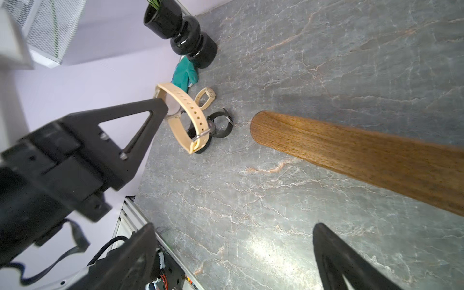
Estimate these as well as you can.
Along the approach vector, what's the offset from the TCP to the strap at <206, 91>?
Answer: 37.7 cm
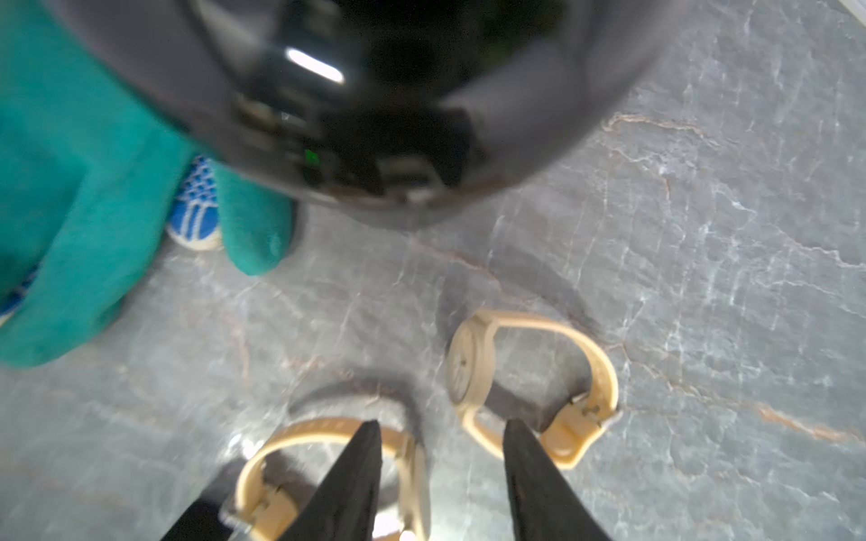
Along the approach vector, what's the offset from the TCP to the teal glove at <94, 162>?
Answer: 5.1 cm
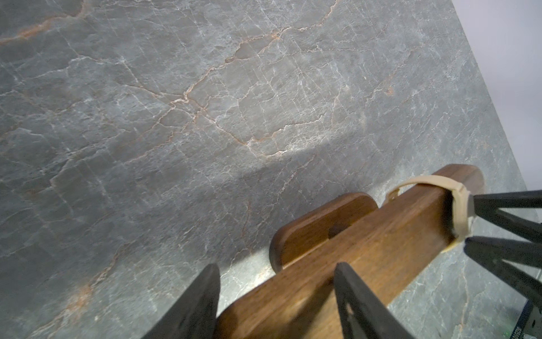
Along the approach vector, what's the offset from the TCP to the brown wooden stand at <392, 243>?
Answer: 2.1 cm
